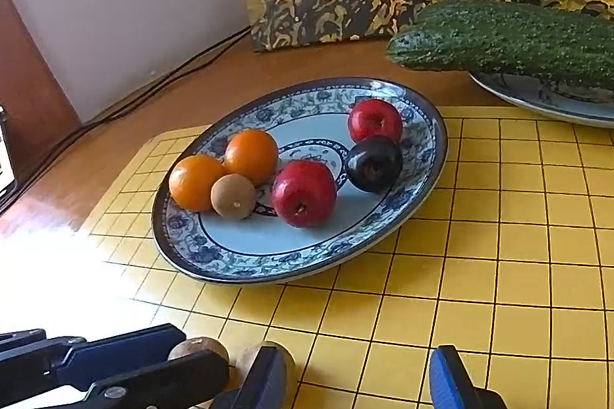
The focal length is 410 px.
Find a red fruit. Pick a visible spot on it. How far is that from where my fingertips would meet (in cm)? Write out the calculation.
Where the fingertips would meet: pixel (363, 362), depth ≈ 12.9 cm
Red fruit: pixel (306, 188), depth ≈ 18.0 cm
Ahead = object depth - fingertip depth = 18.0 - 12.9 = 5.1 cm
Right of the fingertips ≈ -2.6 cm
Down from the fingertips ≈ -6.4 cm
Distance = √(ahead² + right² + down²) = √(5.1² + (-2.6)² + (-6.4)²) = 8.6 cm
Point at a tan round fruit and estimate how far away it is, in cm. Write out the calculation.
Pixel: (232, 194)
Edge pixels: (234, 174), (234, 220)
Size in pixels = 220 - 174 = 46 px
True size ≈ 2.4 cm
Distance from the camera = focal length · true size / size in pixels = 410 · 2.4 / 46 = 21.4 cm
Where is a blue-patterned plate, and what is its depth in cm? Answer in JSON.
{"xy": [580, 105], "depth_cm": 21.9}
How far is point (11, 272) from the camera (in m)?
0.271
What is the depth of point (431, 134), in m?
0.210
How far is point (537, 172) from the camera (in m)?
0.197
